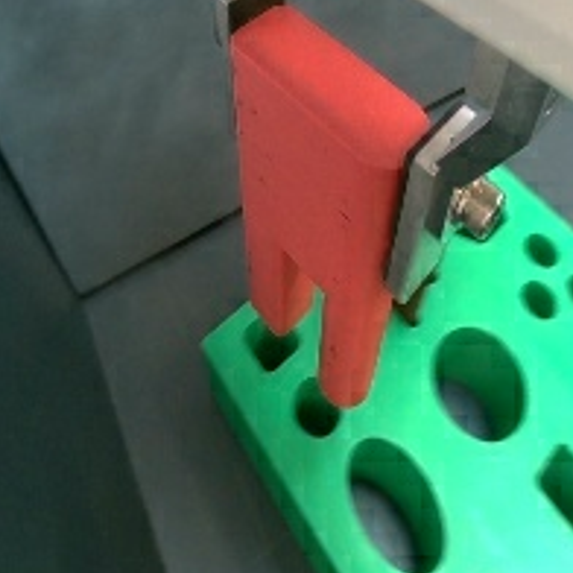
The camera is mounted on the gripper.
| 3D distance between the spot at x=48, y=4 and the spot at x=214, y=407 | 22.3 cm. |
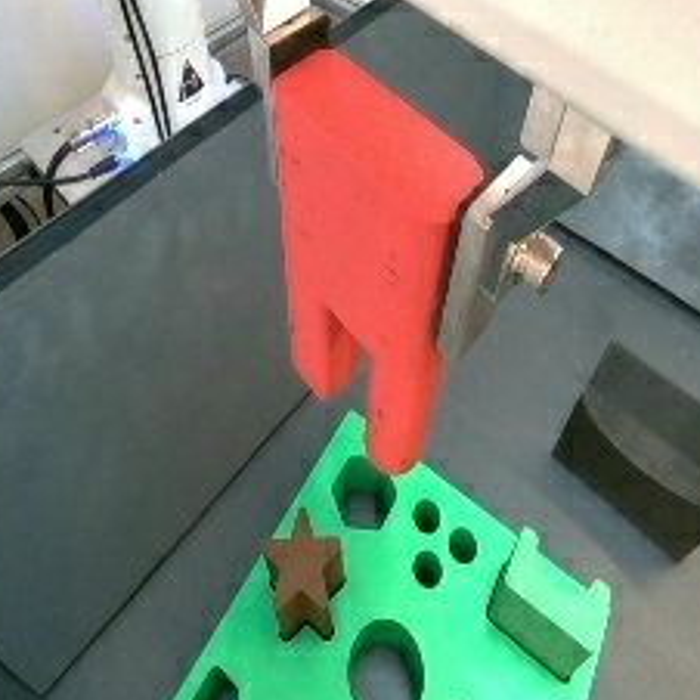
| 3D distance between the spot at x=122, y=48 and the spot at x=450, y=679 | 56.4 cm. |
